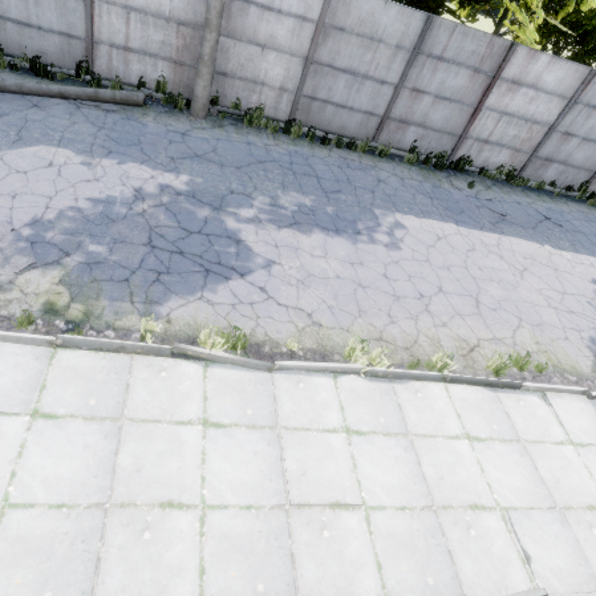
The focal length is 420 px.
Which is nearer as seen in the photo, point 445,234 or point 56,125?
point 56,125

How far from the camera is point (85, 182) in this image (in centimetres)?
809

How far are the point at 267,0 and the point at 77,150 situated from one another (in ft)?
20.9

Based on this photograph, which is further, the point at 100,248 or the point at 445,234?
the point at 445,234

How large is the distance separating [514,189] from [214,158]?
1065 cm

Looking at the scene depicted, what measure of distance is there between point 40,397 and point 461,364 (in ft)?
21.8

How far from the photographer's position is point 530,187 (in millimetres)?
15812

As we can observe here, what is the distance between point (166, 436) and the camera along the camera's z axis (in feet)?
16.7

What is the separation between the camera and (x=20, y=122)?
29.0 feet

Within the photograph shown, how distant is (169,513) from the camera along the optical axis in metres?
4.52

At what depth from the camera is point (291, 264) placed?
8293 millimetres

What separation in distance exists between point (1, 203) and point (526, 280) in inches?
447

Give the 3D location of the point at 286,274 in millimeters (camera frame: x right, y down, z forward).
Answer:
(-247, -451, 8043)

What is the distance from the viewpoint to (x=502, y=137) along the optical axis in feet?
48.8

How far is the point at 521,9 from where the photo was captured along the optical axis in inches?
572

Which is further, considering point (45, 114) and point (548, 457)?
point (45, 114)

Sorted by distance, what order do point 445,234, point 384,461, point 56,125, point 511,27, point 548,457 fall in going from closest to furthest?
point 384,461 → point 548,457 → point 56,125 → point 445,234 → point 511,27

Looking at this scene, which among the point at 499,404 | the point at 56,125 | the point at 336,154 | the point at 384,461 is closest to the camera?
the point at 384,461

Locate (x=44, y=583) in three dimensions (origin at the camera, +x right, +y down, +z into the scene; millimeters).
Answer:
(-2341, 2632, 3753)

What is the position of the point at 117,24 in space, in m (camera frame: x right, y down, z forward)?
(-4.73, -7.14, 10.76)

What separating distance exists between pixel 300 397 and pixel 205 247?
11.2 feet

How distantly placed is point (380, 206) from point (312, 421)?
6958mm

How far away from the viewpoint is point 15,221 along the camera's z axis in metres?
6.78
